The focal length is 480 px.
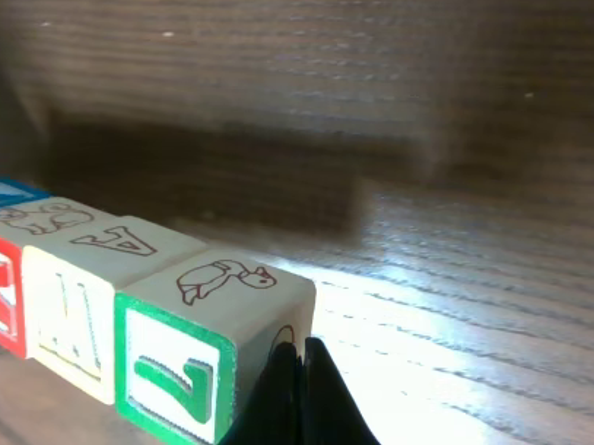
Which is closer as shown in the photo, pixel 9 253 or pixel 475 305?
pixel 9 253

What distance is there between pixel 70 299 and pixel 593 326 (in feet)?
0.418

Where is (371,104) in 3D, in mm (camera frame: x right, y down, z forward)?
(21, -33, 132)

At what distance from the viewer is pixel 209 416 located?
0.280ft

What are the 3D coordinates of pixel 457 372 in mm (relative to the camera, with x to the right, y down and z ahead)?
(46, 43, 139)

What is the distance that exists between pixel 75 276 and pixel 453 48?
106mm

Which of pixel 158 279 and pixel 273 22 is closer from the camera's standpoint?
pixel 158 279

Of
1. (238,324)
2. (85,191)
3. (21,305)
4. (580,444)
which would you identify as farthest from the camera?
(85,191)

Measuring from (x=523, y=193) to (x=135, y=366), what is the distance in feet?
0.336

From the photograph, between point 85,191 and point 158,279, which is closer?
point 158,279

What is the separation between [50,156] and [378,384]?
0.458 ft

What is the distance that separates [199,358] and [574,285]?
0.099m

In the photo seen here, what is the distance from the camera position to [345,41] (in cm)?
13.0

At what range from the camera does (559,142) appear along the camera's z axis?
0.391 ft

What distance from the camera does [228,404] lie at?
0.272ft

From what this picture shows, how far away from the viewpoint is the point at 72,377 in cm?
10.1

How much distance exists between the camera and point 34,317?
0.103 m

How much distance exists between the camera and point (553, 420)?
0.438 feet

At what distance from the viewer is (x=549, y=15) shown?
0.114 metres

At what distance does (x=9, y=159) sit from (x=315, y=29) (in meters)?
0.128

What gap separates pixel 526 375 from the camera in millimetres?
133

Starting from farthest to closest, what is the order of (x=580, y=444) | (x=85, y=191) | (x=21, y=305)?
(x=85, y=191) → (x=580, y=444) → (x=21, y=305)

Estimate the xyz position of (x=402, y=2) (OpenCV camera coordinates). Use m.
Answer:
(0.028, -0.058, 0.124)
